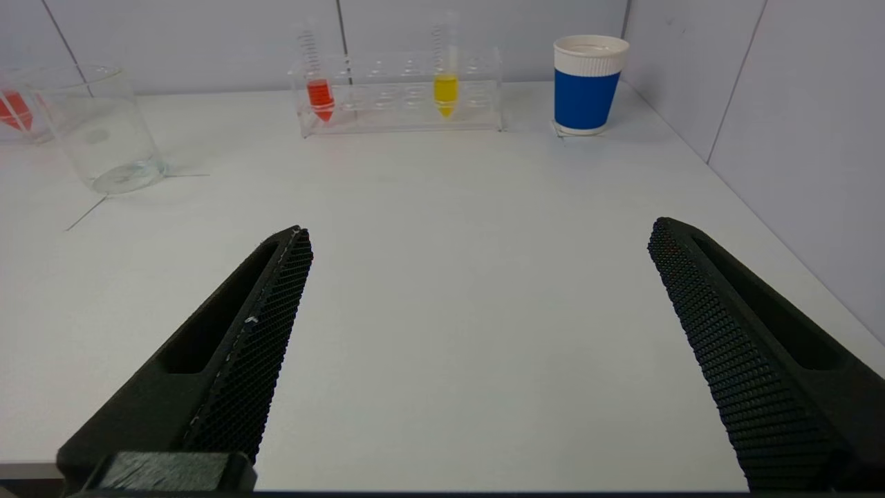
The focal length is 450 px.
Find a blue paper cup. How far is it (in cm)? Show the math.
Pixel: (588, 54)
Edge pixels: (591, 35), (591, 134)
Span in pixels = 134 - 35 = 99 px
True span: about 10.7 cm
Depth = focal length * true span / span in pixels = 450 * 10.7 / 99 = 48.6 cm
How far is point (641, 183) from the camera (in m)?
0.42
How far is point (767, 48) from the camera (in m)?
0.35
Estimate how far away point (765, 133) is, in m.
0.36
